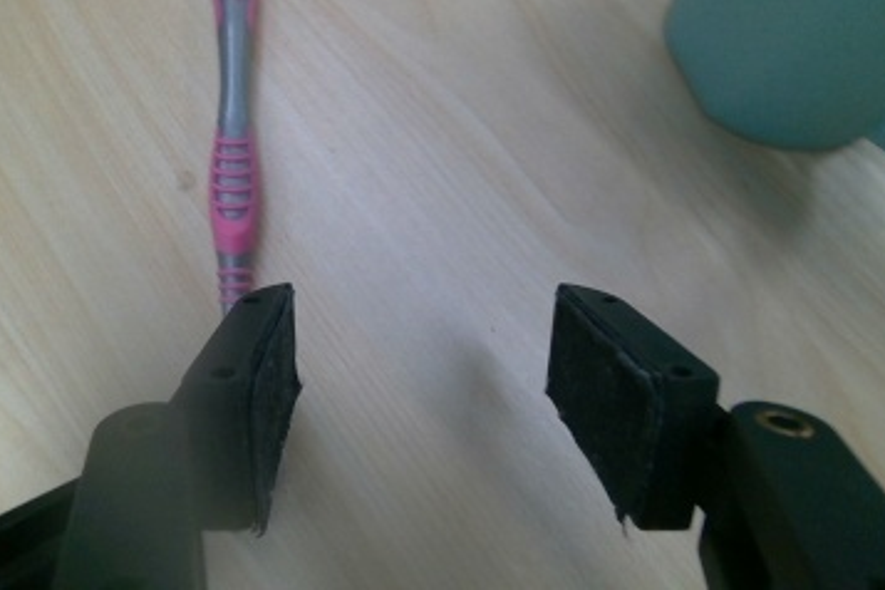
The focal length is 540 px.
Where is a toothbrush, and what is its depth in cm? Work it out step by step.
Pixel: (231, 169)
Edges: (211, 154), (254, 154)
Span in the image = 254 - 211 = 43 px
Real span: about 1.2 cm
Depth = focal length * real span / span in the image = 540 * 1.2 / 43 = 15.1 cm
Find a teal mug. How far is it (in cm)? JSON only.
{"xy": [787, 58], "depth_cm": 12.8}
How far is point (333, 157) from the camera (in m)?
0.161
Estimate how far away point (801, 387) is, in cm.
14.3
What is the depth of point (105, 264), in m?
0.154
